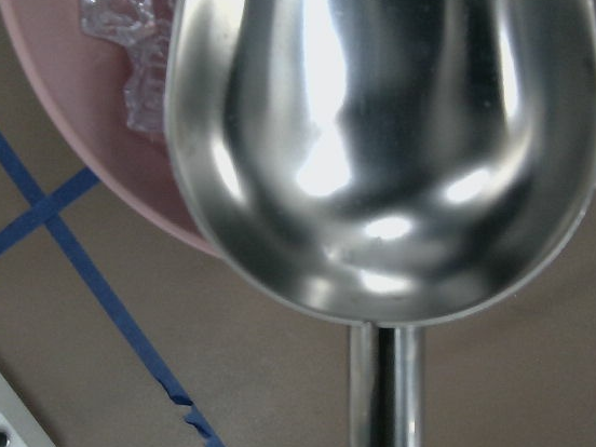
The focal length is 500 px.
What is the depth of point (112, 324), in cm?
26.2
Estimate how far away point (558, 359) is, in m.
0.243
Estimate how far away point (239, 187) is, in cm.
11.8
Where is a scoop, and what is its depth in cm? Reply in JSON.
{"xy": [385, 139], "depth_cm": 11.7}
